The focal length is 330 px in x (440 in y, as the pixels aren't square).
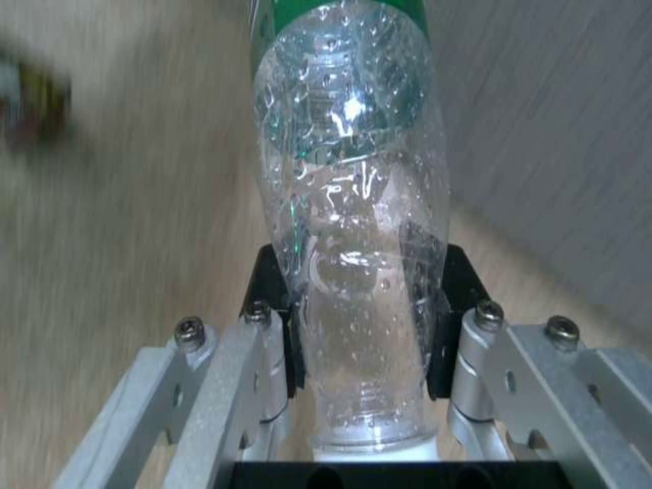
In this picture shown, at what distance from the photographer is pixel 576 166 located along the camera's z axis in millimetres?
181

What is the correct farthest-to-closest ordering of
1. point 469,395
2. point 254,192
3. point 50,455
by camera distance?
point 254,192 > point 50,455 > point 469,395

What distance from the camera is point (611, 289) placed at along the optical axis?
204 mm

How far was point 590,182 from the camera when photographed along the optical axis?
0.181 metres

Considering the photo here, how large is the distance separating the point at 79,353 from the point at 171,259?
0.056m

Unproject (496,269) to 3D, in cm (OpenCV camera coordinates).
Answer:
(11.7, 1.3, 22.3)

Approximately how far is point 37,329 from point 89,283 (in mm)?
28

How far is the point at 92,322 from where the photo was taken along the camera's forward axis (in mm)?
169

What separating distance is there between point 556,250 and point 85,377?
0.926 ft

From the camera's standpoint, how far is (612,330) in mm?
210

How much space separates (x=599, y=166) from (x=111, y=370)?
0.883 feet

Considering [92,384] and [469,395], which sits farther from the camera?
[92,384]

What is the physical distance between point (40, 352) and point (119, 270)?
0.045 m

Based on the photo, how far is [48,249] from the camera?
17.9 cm

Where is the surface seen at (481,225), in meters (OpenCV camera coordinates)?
(0.112, -0.011, 0.234)

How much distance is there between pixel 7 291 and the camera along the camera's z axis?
168 millimetres

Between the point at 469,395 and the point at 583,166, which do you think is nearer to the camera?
the point at 469,395

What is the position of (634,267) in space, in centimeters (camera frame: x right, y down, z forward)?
(18.6, 1.0, 19.4)

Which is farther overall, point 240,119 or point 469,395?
point 240,119

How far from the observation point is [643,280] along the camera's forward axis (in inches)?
7.68

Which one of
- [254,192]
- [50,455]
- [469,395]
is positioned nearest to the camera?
[469,395]

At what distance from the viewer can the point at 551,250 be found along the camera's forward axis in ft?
0.711

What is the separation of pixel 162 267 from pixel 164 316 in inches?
0.88
